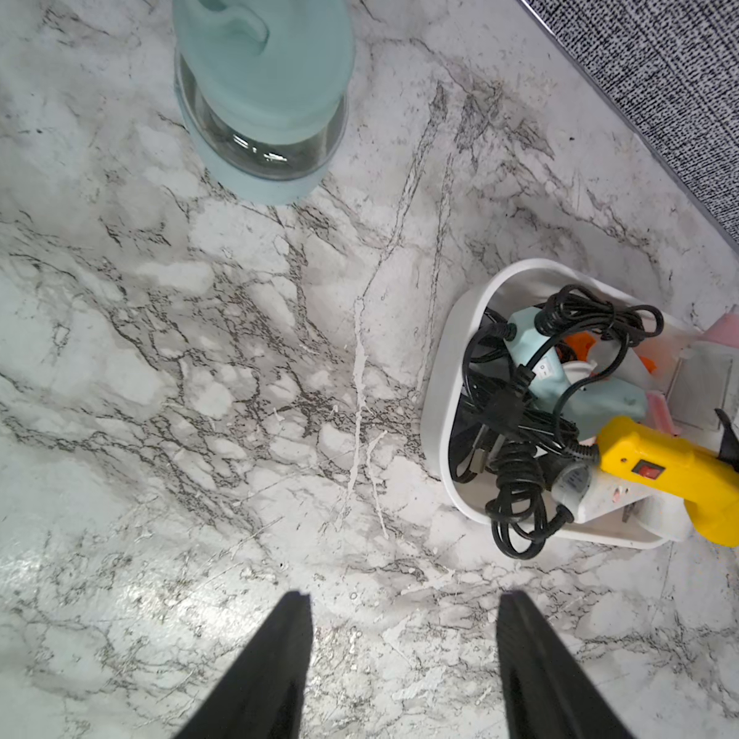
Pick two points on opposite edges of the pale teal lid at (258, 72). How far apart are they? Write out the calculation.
Actual size: about 5.9 cm
Edge pixels: (191, 72), (351, 72)
Size in the image = 351 - 191 = 160 px
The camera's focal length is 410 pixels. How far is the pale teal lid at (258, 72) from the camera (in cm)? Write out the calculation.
Distance = focal length * actual size / size in the image = 410 * 5.9 / 160 = 15.1 cm
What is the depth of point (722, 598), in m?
0.468
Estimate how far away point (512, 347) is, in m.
0.259
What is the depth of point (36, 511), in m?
0.236
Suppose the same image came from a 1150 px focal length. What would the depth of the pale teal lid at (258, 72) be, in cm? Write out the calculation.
Distance = focal length * actual size / size in the image = 1150 * 5.9 / 160 = 42.4 cm
